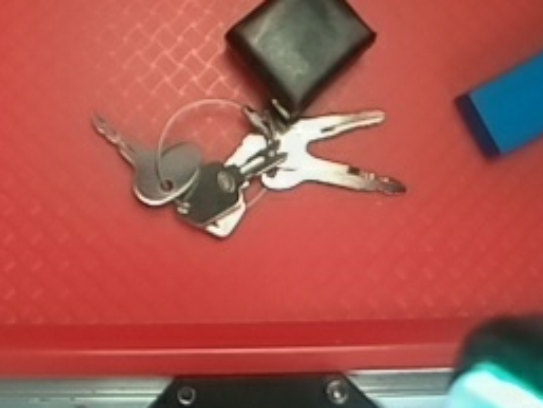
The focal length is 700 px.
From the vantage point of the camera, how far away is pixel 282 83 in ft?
0.920

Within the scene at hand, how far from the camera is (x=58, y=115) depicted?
0.959ft

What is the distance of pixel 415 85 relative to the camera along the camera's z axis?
1.016ft

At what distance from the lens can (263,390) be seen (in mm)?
284

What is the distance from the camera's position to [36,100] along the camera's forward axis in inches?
11.47

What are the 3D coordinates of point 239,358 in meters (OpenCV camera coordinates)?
(-0.012, 0.062, 0.283)

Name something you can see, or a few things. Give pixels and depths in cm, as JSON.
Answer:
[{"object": "pouch", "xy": [301, 39], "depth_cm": 28.0}, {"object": "blue block", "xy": [535, 94], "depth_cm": 29.9}]

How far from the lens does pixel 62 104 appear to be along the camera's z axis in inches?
11.52

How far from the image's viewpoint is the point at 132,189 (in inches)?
11.60

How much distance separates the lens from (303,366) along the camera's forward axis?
287 mm

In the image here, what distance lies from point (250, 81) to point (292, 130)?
28mm

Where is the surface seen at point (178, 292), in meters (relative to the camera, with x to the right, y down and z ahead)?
(-0.039, 0.038, 0.296)

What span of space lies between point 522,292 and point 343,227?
84mm

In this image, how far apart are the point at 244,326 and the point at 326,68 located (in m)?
0.112

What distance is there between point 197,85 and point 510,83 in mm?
132
